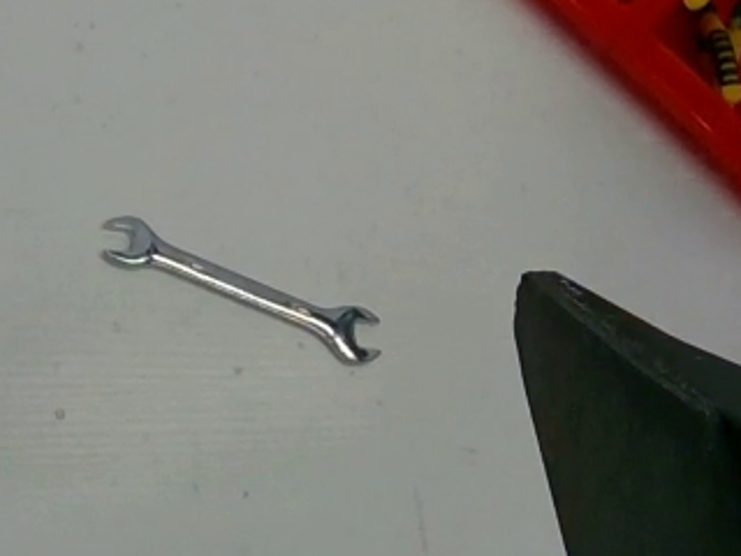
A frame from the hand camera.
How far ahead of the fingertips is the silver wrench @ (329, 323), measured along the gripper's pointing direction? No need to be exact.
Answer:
About 15 centimetres
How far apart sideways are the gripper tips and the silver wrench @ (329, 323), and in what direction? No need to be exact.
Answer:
3 centimetres right
